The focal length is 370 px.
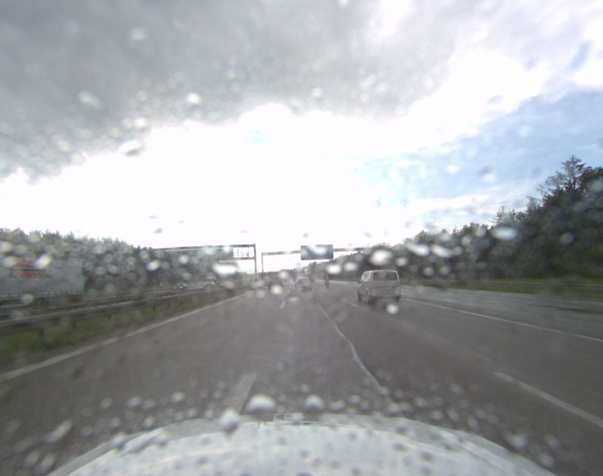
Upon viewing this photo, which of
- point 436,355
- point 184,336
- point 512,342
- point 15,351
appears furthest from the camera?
point 184,336

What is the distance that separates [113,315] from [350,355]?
390 inches

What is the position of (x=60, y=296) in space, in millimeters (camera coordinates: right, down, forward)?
(-19578, 4745, 28893)

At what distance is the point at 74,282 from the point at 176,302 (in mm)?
15197

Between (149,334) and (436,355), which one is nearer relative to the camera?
(436,355)

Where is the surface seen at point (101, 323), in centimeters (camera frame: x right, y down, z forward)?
(-639, 271, 1135)

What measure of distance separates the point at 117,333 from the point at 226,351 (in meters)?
4.39

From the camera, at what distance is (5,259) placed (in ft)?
77.6

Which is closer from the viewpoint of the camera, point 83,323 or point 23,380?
point 23,380

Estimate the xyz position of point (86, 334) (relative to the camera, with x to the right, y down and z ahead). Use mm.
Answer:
(-5723, 2526, 9397)

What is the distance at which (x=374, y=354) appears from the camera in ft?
22.7

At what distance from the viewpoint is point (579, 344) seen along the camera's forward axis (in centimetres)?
759

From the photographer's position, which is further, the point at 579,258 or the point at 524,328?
the point at 579,258

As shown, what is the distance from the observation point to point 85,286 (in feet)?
107

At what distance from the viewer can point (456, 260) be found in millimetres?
76274

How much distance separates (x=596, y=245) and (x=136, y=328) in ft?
153

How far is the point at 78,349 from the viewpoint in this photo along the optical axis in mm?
7557

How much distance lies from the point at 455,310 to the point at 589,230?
36318mm

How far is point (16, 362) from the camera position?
6.67 meters

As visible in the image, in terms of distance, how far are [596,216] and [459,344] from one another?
43.0 m

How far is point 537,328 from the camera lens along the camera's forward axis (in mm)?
9921

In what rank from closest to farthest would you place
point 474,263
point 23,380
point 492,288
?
1. point 23,380
2. point 492,288
3. point 474,263

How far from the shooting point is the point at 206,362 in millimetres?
6288
